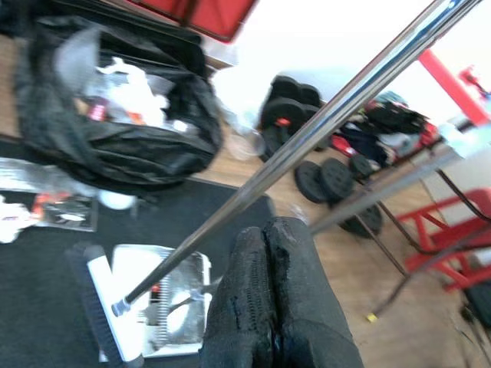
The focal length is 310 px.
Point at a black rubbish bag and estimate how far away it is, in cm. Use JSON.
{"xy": [110, 155], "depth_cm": 68.6}
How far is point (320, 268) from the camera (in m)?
0.073
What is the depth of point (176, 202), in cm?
90.9
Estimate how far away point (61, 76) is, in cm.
63.7
